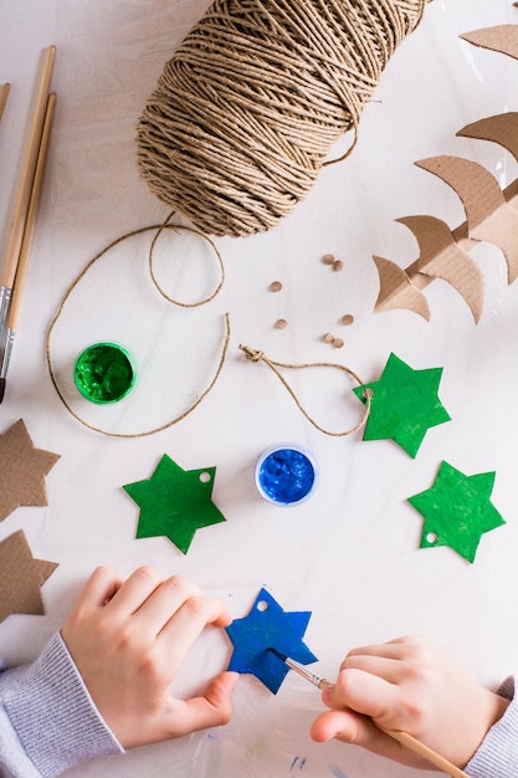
Does the blue paint jar near 286,475 fit in 5.5 cm of space side to side?
a. Yes
b. No
-> a.
Any idea how wide the blue cardboard star near 267,638 is?
a. 9.8 cm
b. 4.9 cm
c. 2.4 cm
-> b.
open gripper how much for the green cardboard star near 403,404?
a. 5.3 cm
b. 10.8 cm
-> a.
I'm about to grab the green paint jar near 104,373. How wide is it?
a. 1.2 cm
b. 2.0 cm
c. 3.3 cm
d. 5.4 cm
-> c.
